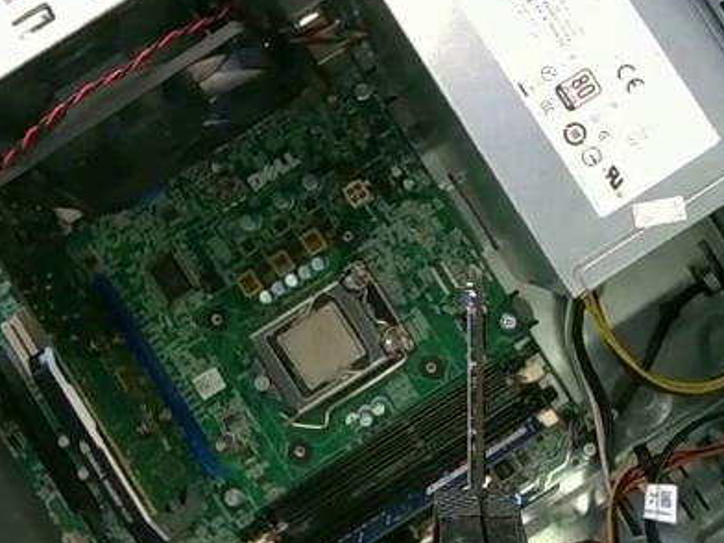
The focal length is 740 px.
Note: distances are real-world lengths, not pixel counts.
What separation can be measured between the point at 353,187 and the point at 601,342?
5.57 inches

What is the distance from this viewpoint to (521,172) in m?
0.21

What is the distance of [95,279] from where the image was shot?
14.13 inches

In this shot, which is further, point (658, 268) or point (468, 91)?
point (658, 268)

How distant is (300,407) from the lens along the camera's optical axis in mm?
355

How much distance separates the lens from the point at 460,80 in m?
0.21

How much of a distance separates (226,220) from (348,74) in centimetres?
9.2

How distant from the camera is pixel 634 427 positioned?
1.153 feet

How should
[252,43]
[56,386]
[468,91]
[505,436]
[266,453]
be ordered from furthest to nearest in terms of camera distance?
1. [266,453]
2. [505,436]
3. [56,386]
4. [252,43]
5. [468,91]

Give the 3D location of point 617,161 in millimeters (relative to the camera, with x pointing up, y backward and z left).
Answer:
(32, -206, -74)

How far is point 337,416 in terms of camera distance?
0.36 metres

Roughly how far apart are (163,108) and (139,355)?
14.5cm

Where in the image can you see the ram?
(473, 383)

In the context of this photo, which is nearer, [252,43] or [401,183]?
[252,43]

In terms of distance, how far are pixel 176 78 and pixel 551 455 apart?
0.784 ft

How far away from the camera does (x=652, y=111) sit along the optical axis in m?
0.20

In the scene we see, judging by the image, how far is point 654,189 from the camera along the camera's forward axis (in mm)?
205

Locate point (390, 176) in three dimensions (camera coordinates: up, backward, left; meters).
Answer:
(0.046, -0.354, -0.014)
